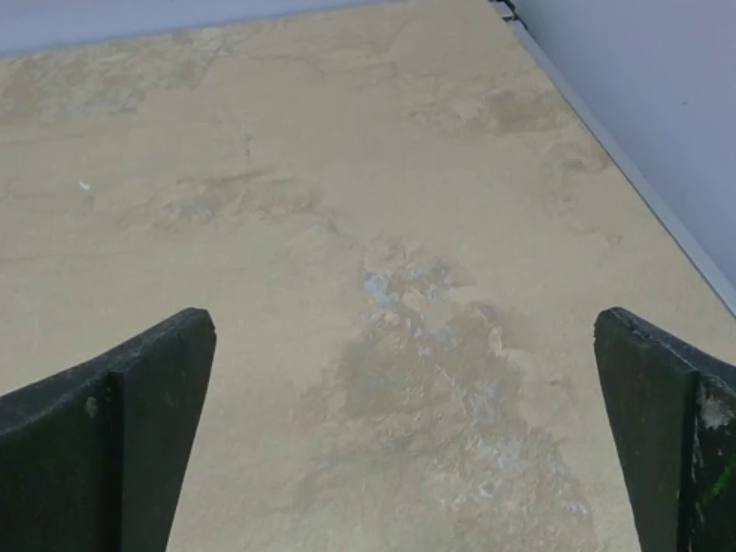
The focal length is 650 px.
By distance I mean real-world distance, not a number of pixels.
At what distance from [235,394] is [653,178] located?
266mm

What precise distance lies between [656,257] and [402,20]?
256 mm

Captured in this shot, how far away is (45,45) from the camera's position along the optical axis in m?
0.452

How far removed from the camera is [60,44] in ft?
1.474

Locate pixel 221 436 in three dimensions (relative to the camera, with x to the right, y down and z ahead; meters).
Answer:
(-0.057, 0.063, 0.261)

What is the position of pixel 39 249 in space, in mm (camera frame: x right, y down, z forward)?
(-161, -13, 325)

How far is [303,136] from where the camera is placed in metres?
0.377

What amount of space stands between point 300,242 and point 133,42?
0.727 ft

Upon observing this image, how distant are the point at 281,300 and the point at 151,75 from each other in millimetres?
206

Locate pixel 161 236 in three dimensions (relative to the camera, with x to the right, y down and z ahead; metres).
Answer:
(-0.103, -0.020, 0.329)

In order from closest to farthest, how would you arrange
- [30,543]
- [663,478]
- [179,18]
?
[30,543]
[663,478]
[179,18]

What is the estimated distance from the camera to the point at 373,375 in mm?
276

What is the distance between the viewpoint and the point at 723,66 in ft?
0.992

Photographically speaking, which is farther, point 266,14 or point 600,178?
point 266,14

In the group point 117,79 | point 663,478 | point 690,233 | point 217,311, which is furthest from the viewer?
point 117,79

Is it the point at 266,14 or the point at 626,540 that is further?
the point at 266,14

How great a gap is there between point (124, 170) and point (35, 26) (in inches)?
6.92

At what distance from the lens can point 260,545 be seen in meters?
0.234

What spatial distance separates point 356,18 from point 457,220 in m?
0.207

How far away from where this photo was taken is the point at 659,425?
11.0 centimetres

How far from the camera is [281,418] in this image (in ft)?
0.870

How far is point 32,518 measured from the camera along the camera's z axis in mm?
82

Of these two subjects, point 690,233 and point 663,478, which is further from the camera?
point 690,233
